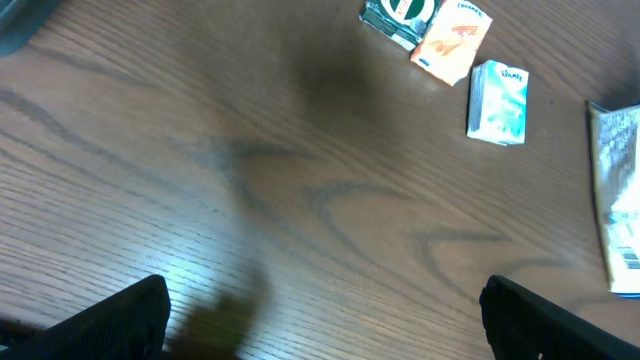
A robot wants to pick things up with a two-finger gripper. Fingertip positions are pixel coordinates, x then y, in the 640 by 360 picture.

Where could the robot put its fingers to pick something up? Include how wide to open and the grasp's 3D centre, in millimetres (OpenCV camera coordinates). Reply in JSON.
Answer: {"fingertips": [[470, 142], [474, 62]], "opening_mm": 83, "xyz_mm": [152, -79, 326]}

